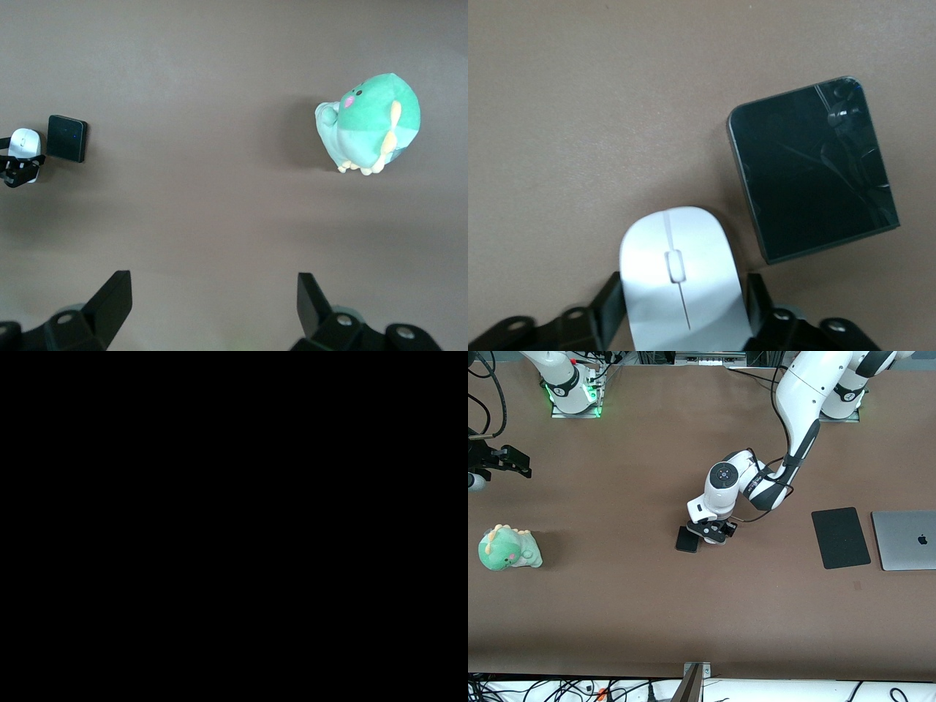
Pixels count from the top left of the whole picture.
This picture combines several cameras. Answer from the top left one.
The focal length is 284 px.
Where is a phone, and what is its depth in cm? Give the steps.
Location: (67, 138)
Endpoints: (64, 158), (68, 118)
Size in the image = √((68 - 64)² + (158 - 118)²) = 40 px
True size ≈ 8.3 cm
Distance from the camera = focal length × true size / size in the image = 284 × 8.3 / 40 = 58.9 cm
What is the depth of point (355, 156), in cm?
40.2
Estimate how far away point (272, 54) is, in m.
0.518
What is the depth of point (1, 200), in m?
0.620
